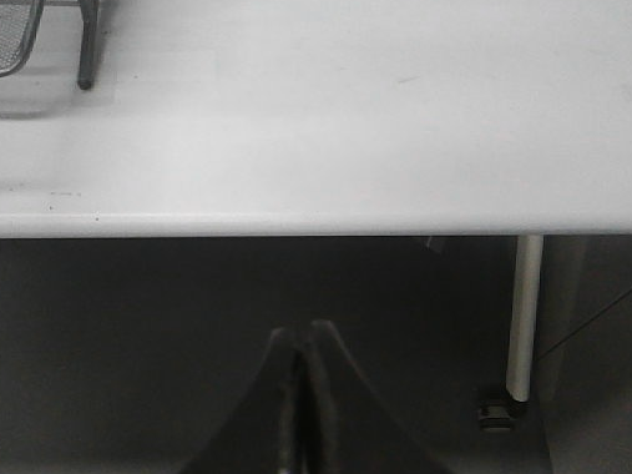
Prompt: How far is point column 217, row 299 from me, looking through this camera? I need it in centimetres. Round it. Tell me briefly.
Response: Point column 217, row 299 appears at a camera distance of 114cm.

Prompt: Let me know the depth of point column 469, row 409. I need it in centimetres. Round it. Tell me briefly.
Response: From the viewpoint of this photo, point column 469, row 409 is 109cm away.

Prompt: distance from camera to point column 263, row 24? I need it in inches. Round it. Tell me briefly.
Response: The camera sees point column 263, row 24 at a depth of 19in.

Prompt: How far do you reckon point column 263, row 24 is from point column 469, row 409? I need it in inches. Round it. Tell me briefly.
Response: The estimated distance from point column 469, row 409 to point column 263, row 24 is 32in.

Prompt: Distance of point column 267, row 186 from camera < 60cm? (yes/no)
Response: Yes.

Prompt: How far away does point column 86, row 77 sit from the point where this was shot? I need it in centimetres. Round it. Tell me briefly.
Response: The distance between the lens and point column 86, row 77 is 45cm.

